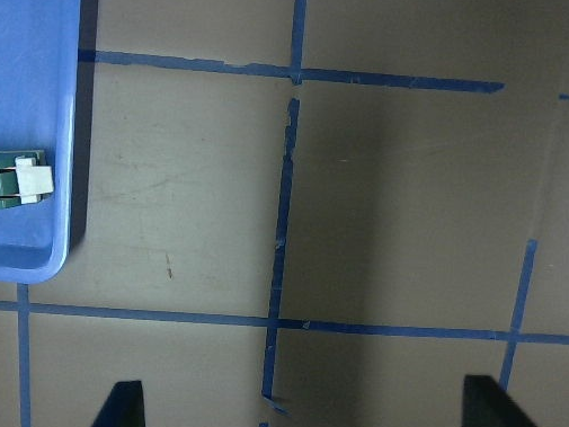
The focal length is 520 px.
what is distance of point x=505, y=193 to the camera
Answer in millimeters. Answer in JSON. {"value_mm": 497}
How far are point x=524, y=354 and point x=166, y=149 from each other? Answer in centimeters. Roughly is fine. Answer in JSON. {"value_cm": 41}
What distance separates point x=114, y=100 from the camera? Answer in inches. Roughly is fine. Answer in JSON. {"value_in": 18}
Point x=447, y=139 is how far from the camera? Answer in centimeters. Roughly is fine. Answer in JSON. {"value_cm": 48}
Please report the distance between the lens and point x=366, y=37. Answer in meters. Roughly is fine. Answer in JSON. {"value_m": 0.45}
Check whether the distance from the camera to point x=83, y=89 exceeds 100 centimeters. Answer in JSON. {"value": false}
